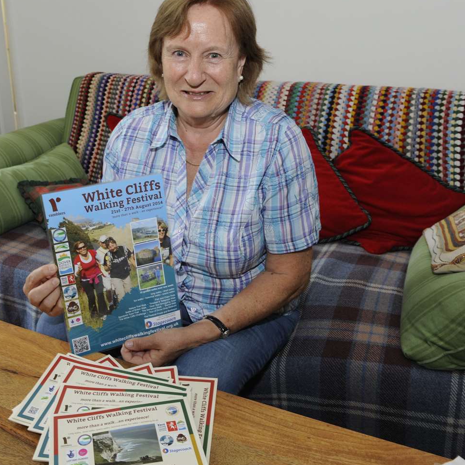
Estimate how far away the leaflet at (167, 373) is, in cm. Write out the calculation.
Endpoints: (153, 373), (178, 373)
Physical size ≈ 4.8 cm
Size in the image = 178 - 153 = 25 px
Focal length ≈ 530 px
Distance = focal length · physical size / size in the image = 530 · 4.8 / 25 = 101.8 cm
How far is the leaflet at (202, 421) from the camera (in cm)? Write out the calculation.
Endpoints: (206, 377), (206, 460)
Physical size ≈ 14.6 cm
Size in the image = 460 - 377 = 83 px
Distance = focal length · physical size / size in the image = 530 · 14.6 / 83 = 93.2 cm
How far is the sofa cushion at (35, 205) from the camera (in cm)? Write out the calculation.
Endpoints: (18, 183), (88, 183)
Physical size ≈ 25.7 cm
Size in the image = 88 - 18 = 70 px
Distance = focal length · physical size / size in the image = 530 · 25.7 / 70 = 194.6 cm
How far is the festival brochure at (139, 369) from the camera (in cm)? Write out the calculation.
Endpoints: (128, 369), (153, 373)
Physical size ≈ 5.0 cm
Size in the image = √((153 - 128)² + (373 - 369)²) = 25 px
Distance = focal length · physical size / size in the image = 530 · 5.0 / 25 = 106.0 cm
